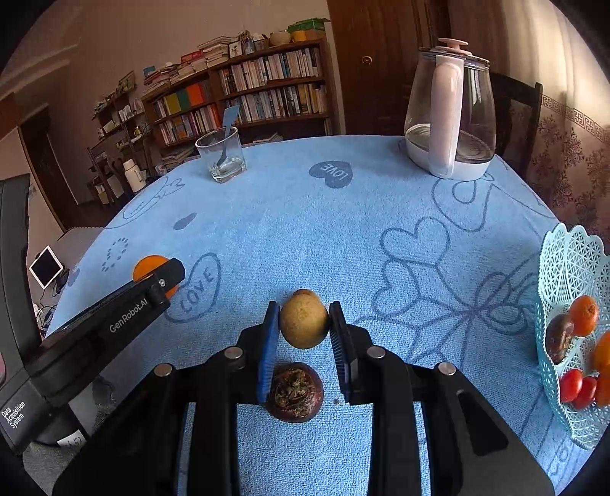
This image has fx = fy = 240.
Estimate the camera's range to the yellow-brown round fruit near (303, 323). [inches]
4.2
What's the camera depth reading for the dark brown mangosteen near (294, 392) (inches)?
4.7
From the camera's point of view, is the spot at (246, 221) more than 20 inches away? Yes or no?
No.
I'd like to know which is nearer the camera: the spot at (244, 385) or the white handle near (450, 118).
spot at (244, 385)
Can you tell how far the spot at (341, 71) is from the camera (inches)?
50.1
Relative to the camera, is the spot at (466, 89) nearer than the spot at (124, 152)? Yes or no?
Yes.
Of the spot at (229, 274) and the spot at (138, 312), which lies nearer to the camera?
spot at (138, 312)
